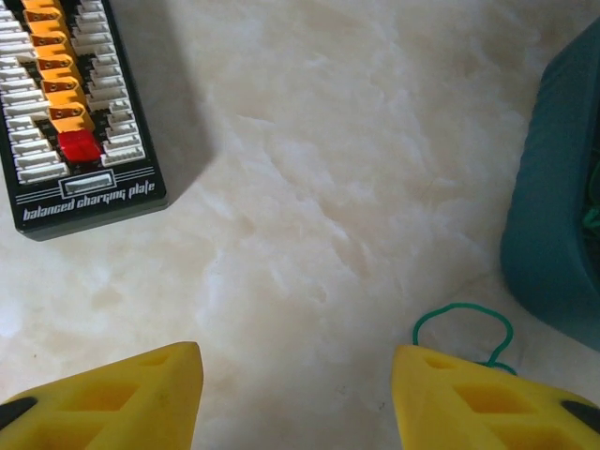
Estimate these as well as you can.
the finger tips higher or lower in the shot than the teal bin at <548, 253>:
lower
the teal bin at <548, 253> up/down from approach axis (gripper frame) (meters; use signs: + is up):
-0.022
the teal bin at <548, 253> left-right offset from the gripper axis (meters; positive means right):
0.130
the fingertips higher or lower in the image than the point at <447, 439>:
higher
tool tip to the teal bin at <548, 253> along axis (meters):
0.095
